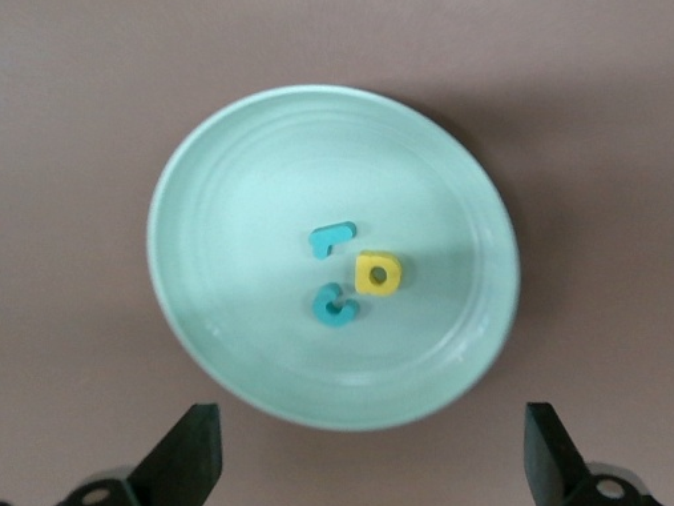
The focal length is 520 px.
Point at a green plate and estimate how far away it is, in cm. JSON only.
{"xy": [230, 180], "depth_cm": 27.5}
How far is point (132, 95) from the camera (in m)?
0.27
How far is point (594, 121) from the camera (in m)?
0.26
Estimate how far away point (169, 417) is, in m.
0.35
